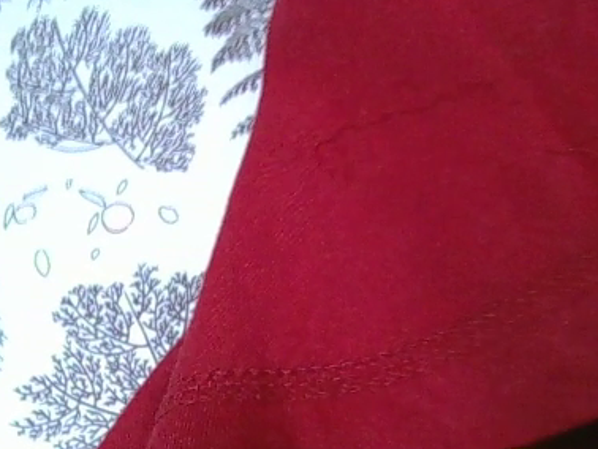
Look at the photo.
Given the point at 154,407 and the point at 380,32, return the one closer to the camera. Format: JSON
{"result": "point at 154,407"}
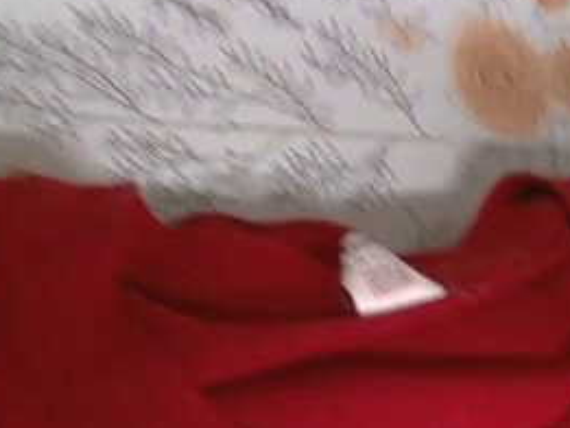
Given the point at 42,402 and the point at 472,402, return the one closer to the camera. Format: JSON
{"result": "point at 42,402"}
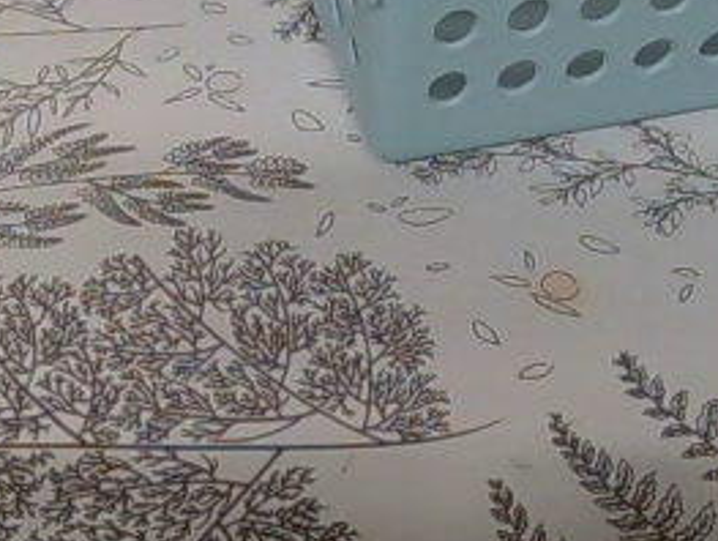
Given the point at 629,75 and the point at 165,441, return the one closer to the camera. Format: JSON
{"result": "point at 165,441"}
